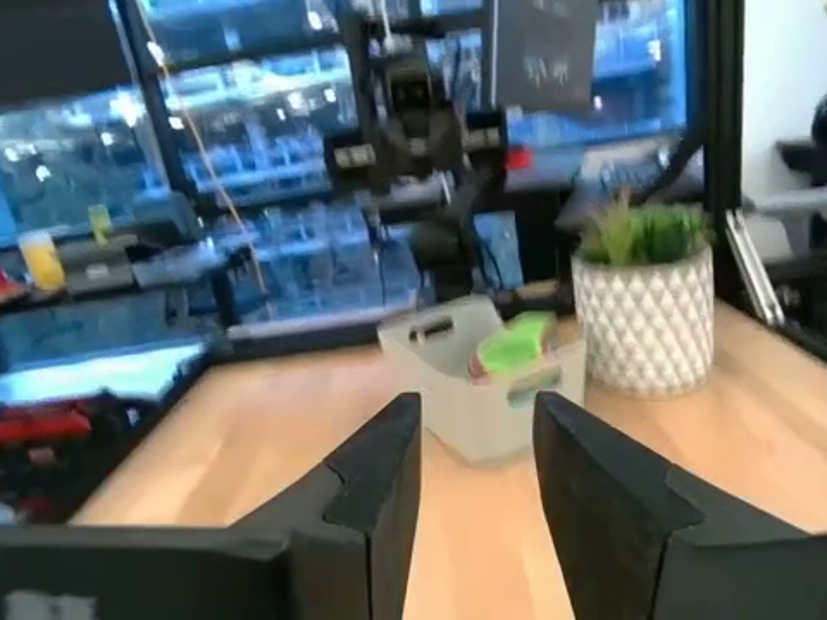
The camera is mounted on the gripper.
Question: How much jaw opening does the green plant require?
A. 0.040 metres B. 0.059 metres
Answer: B

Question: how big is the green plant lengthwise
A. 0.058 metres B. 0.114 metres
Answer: B

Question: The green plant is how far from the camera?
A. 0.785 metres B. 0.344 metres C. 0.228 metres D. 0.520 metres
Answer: D

